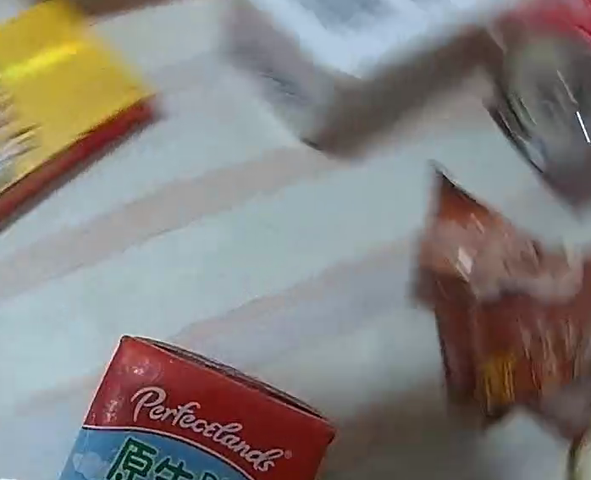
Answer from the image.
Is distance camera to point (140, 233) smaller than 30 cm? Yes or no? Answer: Yes
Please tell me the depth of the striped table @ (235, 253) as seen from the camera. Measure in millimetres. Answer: Around 153 mm.
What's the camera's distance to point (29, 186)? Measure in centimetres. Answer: Around 14.0 cm.
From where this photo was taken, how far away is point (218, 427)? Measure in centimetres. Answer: 9.4 cm.
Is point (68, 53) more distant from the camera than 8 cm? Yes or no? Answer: Yes
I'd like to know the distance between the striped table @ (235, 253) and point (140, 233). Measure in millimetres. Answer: It comes to 29 mm.
